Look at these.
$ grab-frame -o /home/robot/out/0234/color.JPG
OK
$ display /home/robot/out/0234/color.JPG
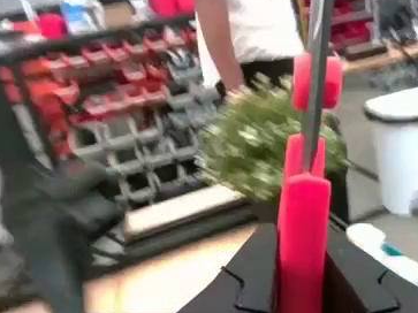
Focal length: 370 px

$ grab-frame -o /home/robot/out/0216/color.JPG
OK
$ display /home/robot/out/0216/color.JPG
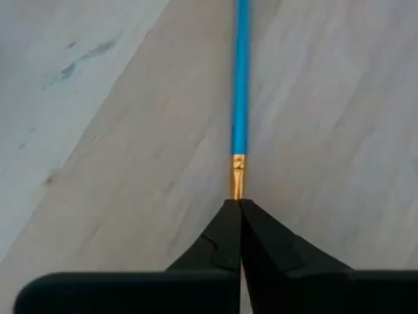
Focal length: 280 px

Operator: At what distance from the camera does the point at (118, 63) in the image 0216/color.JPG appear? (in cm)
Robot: 11.0
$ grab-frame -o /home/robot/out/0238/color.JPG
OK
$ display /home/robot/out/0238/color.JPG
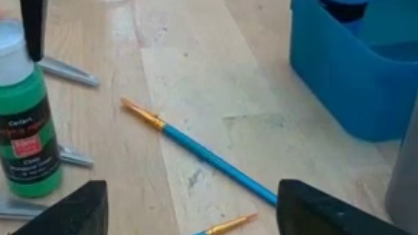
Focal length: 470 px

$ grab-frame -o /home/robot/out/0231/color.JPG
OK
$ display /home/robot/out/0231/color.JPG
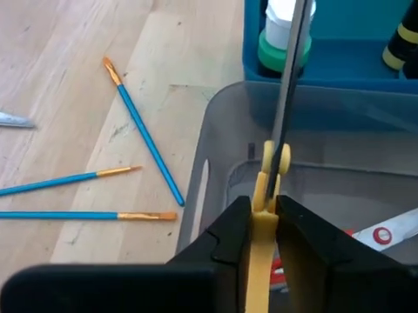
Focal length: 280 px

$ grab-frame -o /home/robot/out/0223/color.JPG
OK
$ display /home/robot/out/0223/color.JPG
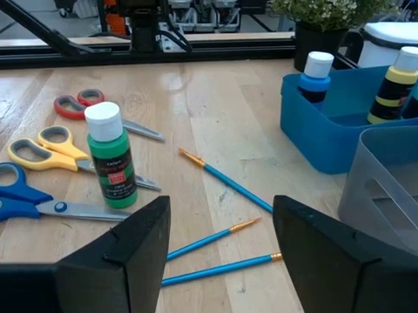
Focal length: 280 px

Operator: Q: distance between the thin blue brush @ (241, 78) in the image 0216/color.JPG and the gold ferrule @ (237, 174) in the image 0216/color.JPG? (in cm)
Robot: 3.5
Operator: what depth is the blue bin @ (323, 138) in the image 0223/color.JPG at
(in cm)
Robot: 29.3
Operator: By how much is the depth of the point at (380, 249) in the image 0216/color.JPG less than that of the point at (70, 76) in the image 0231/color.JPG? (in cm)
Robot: 18.6
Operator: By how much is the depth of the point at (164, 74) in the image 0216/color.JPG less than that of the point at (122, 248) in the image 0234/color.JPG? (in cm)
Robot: 46.0
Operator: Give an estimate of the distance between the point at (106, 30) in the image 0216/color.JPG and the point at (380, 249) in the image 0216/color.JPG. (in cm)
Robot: 13.0
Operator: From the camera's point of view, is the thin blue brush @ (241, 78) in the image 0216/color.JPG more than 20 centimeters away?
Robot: no
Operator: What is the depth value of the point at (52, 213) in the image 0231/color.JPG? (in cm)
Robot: 21.6
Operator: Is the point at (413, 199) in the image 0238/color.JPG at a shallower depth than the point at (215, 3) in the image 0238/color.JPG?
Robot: yes
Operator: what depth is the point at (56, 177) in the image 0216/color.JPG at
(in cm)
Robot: 10.8
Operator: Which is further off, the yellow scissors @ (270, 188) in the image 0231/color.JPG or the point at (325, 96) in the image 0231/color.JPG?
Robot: point at (325, 96) in the image 0231/color.JPG
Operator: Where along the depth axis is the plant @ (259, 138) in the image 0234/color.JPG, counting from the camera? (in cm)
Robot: 42.4
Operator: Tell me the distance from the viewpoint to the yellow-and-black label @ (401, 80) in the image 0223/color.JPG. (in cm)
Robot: 35.1
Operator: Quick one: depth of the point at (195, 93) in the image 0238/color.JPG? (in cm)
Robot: 35.2
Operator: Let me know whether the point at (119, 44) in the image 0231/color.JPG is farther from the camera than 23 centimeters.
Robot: yes
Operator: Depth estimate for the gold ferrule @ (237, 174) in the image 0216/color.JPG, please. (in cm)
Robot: 10.3
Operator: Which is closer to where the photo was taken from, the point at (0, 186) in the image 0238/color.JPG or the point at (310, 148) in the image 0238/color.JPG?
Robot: point at (0, 186) in the image 0238/color.JPG
